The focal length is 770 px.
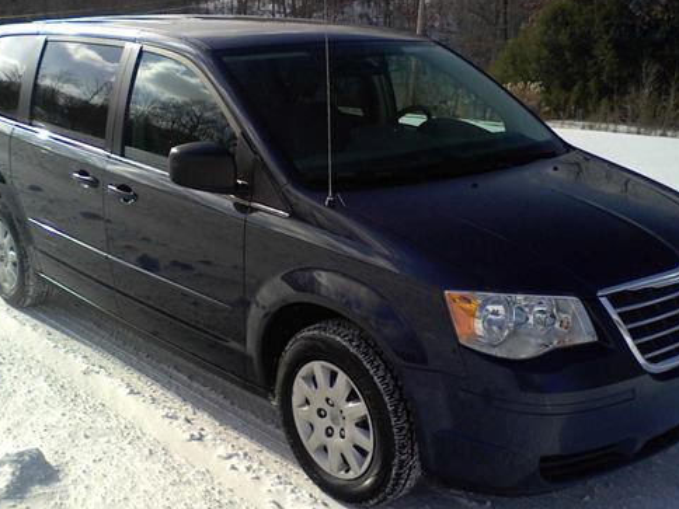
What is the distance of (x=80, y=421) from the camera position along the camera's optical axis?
3.57m

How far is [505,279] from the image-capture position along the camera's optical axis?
8.29 feet

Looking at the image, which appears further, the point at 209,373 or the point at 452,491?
the point at 209,373

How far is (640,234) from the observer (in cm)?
285

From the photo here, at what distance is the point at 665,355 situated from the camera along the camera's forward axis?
104 inches

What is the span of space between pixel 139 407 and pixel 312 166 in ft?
4.90

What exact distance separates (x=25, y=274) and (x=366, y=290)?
9.56 feet

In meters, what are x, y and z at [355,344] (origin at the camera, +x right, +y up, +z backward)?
(0.06, -0.32, -2.74)

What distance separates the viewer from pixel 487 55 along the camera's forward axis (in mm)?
44677

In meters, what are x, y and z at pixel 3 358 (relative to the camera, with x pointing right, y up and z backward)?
(-1.83, -0.57, -4.22)

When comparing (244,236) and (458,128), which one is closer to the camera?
(244,236)

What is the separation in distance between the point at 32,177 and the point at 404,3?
4820 centimetres

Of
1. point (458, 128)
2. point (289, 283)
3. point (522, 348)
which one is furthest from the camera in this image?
point (458, 128)

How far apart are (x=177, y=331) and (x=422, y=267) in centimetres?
149

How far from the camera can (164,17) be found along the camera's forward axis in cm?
448

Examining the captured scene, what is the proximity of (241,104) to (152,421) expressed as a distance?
1.50m

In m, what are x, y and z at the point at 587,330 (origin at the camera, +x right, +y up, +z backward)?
(0.80, -0.24, -2.50)

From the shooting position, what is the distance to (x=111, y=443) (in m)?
3.37

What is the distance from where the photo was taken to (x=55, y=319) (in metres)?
4.79

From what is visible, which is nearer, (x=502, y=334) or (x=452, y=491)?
(x=502, y=334)

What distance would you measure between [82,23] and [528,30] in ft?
65.8

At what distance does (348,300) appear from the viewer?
108 inches

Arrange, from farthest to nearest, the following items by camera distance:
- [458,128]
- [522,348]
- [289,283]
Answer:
[458,128], [289,283], [522,348]
